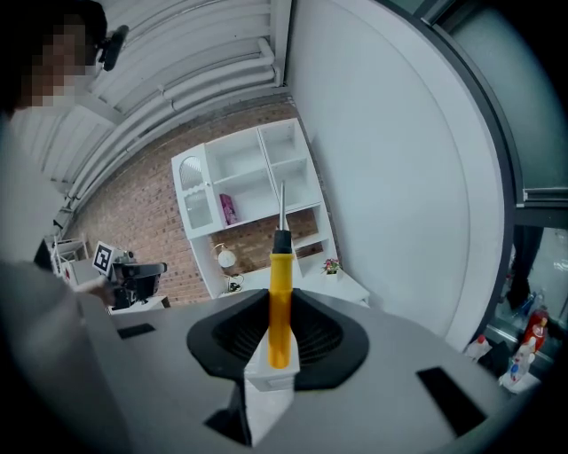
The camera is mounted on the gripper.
Depth estimate for the yellow-handled screwdriver at pixel (x=280, y=297), please.
Answer:
3.9 inches
How far into the scene is the point at (x=238, y=152), counting from the camera?
Answer:
43.1 inches
Judge whether the point at (x=251, y=155) lies more than 20 inches away from the camera. Answer yes or no.
Answer:
Yes
Is the separation between the point at (x=320, y=122) and the camera under 20 inches? Answer yes or no.
Answer:
No
Report the depth value at the point at (x=310, y=192).
Answer:
42.4 inches
